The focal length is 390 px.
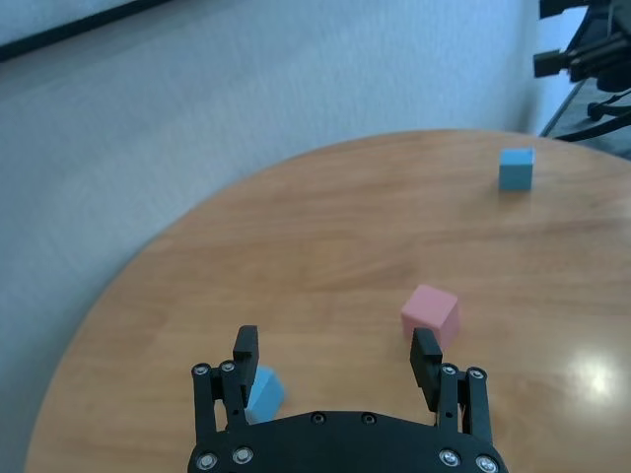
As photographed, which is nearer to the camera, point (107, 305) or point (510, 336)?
point (510, 336)

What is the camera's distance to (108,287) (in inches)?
17.90

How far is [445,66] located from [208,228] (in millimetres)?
795

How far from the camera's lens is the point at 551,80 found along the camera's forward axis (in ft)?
5.54

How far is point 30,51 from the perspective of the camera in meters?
0.36

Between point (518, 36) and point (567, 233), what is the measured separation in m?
1.26

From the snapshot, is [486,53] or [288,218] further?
[486,53]

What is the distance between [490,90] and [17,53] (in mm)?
1245

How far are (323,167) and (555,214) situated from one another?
289mm

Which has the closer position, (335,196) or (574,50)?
(574,50)

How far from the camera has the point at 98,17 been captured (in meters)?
0.39

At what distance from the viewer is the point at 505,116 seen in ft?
4.51

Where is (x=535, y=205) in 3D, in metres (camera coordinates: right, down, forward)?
(0.213, -0.033, 0.365)

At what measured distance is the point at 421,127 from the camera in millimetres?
961

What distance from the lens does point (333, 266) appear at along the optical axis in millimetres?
376

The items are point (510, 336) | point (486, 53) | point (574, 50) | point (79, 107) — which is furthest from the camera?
point (486, 53)

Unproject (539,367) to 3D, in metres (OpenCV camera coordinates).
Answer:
(0.148, 0.082, 0.248)

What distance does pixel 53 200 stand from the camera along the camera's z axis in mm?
420

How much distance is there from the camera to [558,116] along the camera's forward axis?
192.0 centimetres

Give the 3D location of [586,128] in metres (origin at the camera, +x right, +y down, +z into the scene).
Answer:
(1.273, -0.518, 1.772)

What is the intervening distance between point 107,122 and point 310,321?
32.9 cm

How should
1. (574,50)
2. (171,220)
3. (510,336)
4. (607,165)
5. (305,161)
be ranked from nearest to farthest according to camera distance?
(510,336), (574,50), (607,165), (171,220), (305,161)

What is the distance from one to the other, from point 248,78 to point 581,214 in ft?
1.49
